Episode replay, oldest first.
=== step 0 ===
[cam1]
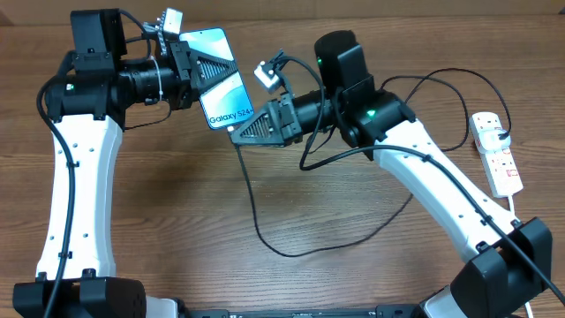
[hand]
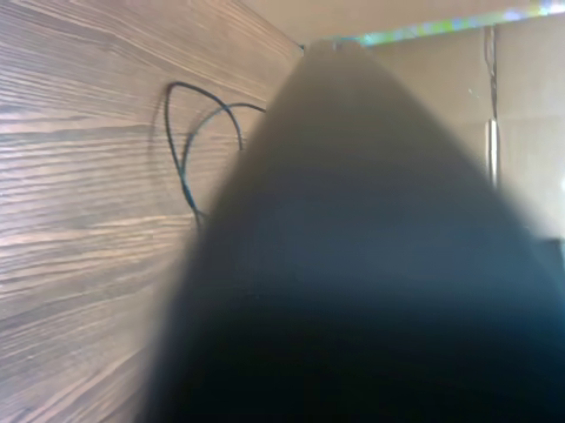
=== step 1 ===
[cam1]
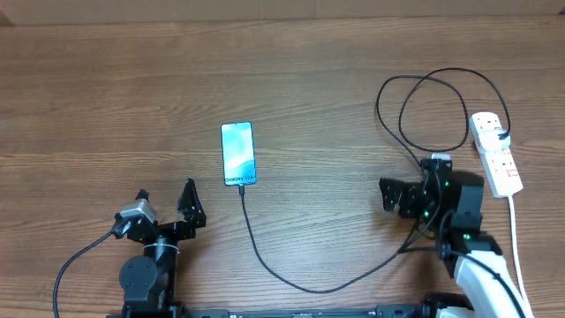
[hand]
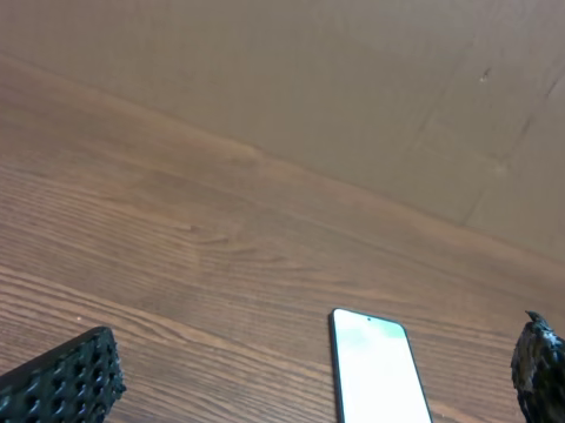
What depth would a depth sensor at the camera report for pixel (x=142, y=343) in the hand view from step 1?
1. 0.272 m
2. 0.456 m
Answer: 1.
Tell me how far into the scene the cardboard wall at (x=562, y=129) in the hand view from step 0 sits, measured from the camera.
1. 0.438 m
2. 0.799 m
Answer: 2.
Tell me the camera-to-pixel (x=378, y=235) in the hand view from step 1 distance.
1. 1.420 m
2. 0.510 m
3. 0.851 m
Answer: 2.
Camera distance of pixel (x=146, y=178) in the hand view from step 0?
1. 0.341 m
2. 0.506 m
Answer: 2.
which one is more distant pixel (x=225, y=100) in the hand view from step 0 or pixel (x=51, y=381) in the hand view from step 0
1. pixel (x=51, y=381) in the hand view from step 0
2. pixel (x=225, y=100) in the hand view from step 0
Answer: 2.
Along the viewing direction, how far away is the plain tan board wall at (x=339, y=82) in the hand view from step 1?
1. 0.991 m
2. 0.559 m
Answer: 2.
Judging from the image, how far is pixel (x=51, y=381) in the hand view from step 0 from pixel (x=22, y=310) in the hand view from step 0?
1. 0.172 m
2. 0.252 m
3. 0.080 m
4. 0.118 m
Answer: 3.
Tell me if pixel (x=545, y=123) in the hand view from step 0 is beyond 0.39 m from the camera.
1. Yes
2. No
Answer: 1.
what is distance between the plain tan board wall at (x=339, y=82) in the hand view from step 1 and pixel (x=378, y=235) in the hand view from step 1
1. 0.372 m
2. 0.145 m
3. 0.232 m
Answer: 3.
